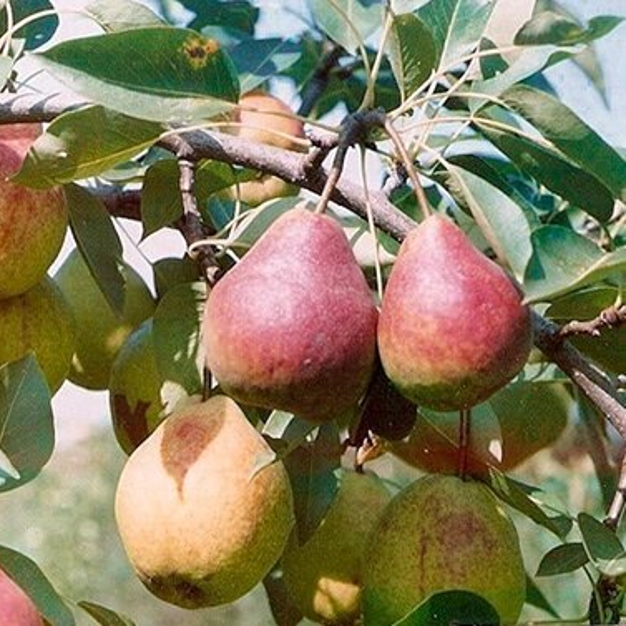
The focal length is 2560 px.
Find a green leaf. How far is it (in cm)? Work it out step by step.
Pixel: (148, 73)
Edges: (35, 58), (238, 85)
Size in the image = √((238 − 35)² + (85 − 58)²) = 205 px
Physical size ≈ 8.0 cm
Depth = focal length × physical size ÷ size in the image = 2560 × 8.0 ÷ 205 = 99.9 cm
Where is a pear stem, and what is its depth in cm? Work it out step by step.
Pixel: (464, 442)
Edges: (462, 477), (464, 409)
Size in the image = √((464 − 462)² + (477 − 409)²) = 68 px
Physical size ≈ 2.9 cm
Depth = focal length × physical size ÷ size in the image = 2560 × 2.9 ÷ 68 = 109.2 cm
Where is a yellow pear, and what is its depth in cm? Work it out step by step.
Pixel: (203, 507)
Edges: (195, 606), (213, 397)
Size in the image = √((213 − 195)² + (606 − 397)²) = 210 px
Physical size ≈ 8.7 cm
Depth = focal length × physical size ÷ size in the image = 2560 × 8.7 ÷ 210 = 106.1 cm
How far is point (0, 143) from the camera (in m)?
1.144
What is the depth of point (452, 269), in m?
0.972
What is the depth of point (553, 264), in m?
0.934
